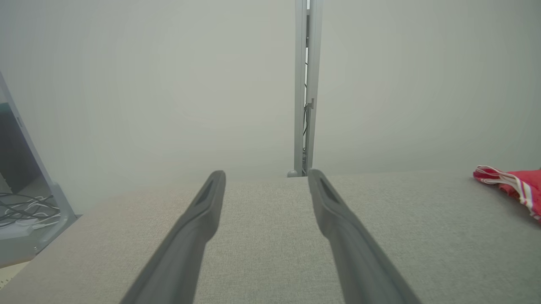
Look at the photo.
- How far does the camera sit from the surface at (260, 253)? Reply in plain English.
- Measured from the camera, the surface at (260, 253) is 280 mm away.
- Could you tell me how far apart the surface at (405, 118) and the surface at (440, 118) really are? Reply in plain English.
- The Euclidean distance from the surface at (405, 118) to the surface at (440, 118) measures 130 mm.
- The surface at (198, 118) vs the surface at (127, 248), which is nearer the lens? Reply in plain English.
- Out of the surface at (198, 118) and the surface at (127, 248), closest to the camera is the surface at (127, 248).
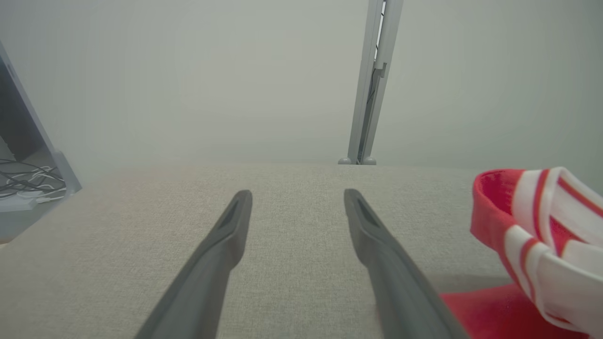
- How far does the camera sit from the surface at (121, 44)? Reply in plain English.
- Measured from the camera, the surface at (121, 44) is 552 mm away.
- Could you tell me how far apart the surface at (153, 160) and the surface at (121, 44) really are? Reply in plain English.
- The Euclidean distance from the surface at (153, 160) to the surface at (121, 44) measures 328 mm.
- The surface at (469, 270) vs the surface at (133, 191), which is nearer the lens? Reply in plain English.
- Out of the surface at (469, 270) and the surface at (133, 191), closest to the camera is the surface at (469, 270).
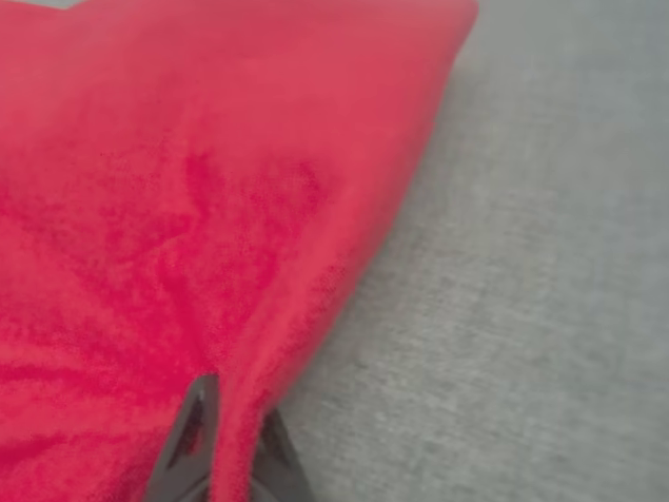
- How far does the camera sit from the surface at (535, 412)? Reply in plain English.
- Measured from the camera, the surface at (535, 412) is 94 mm away.
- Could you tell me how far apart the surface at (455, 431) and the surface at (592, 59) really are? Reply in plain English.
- The Euclidean distance from the surface at (455, 431) to the surface at (592, 59) measures 105 mm.
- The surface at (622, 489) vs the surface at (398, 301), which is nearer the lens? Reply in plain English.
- Out of the surface at (622, 489) and the surface at (398, 301), closest to the camera is the surface at (622, 489).
